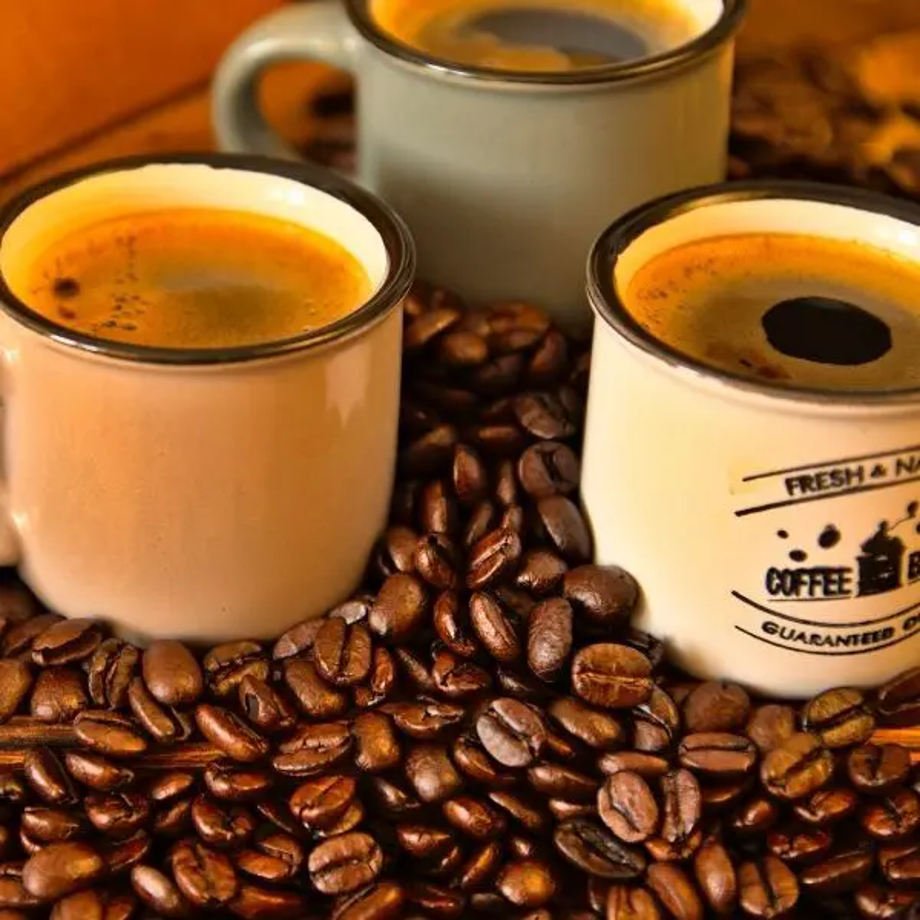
I'd like the real length of the roasted coffee bean at pixel (597, 850), please. Give it in meters.
0.013 m.
How far does the camera sit from the coffee bean with center crease at pixel (798, 767)? Give it in meters.
0.380 m.
Estimate the roasted coffee bean at pixel (597, 850)'s real width, not how big it looks in the image. Give it in meters.
0.006 m.
Determine the physical width of the coffee bean with center crease at pixel (798, 767). Give it in meters.
0.008 m.
